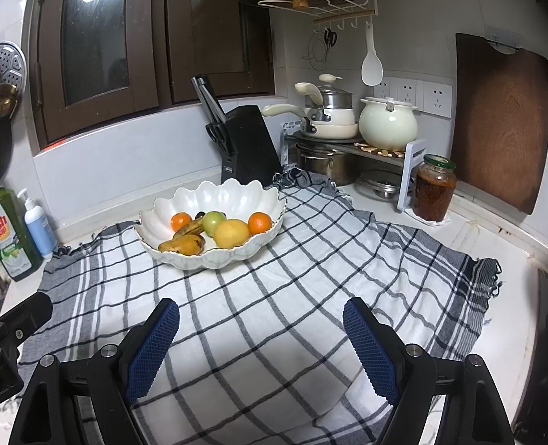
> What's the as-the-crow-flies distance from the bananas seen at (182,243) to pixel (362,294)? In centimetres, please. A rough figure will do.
29 centimetres
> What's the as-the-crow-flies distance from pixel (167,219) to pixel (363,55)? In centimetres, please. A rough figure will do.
71 centimetres
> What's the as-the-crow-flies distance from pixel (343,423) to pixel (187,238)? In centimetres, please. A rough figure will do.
36 centimetres
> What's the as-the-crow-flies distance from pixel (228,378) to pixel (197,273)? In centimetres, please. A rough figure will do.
19 centimetres
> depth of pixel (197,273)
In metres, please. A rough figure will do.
0.38 metres
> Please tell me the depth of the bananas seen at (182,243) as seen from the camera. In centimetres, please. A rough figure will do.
38 centimetres
